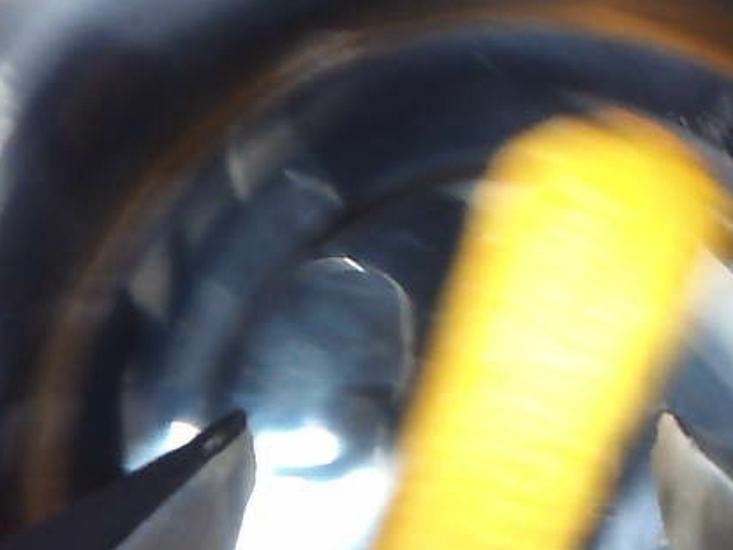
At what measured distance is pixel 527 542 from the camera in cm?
12.3

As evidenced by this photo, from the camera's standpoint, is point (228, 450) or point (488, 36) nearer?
point (228, 450)

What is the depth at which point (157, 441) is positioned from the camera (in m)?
0.19

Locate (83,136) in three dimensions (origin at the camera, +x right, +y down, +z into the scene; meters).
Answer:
(-0.054, -0.027, 0.161)

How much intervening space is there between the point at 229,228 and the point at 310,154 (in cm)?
2.6

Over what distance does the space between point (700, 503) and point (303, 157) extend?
0.377 feet

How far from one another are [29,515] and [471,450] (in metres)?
0.09

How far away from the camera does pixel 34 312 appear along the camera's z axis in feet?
0.56

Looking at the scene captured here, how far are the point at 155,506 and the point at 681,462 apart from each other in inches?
2.89

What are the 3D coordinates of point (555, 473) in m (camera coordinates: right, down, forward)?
(0.030, 0.032, 0.124)

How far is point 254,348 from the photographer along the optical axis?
0.20 metres

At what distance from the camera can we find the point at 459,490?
12.7cm

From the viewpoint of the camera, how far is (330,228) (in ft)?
0.65

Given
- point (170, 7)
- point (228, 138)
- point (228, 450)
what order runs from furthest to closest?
1. point (228, 138)
2. point (170, 7)
3. point (228, 450)

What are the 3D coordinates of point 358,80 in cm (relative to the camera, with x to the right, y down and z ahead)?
(-0.2, -4.2, 17.3)

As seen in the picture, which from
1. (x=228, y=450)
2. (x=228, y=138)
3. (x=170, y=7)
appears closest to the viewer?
(x=228, y=450)

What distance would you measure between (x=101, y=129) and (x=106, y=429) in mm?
66

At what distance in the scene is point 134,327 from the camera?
0.18 m

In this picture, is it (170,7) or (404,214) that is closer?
(170,7)

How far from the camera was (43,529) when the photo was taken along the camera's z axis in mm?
94

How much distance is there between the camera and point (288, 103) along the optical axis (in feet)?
0.58

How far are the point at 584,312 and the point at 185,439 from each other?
4.17 inches

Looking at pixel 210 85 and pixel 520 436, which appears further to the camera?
pixel 210 85
